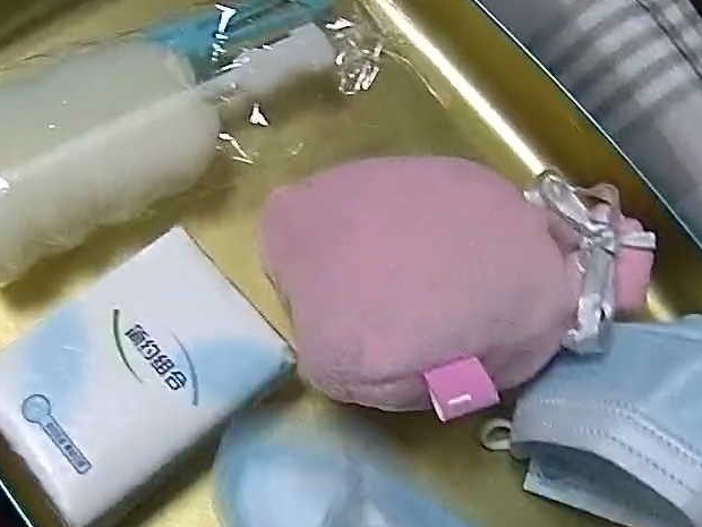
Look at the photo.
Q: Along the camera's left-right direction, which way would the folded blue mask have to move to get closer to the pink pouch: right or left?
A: left
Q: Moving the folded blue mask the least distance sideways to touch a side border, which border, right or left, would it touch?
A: right
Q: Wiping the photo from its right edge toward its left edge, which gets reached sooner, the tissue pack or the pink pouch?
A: the pink pouch
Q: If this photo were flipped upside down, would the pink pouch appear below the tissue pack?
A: yes
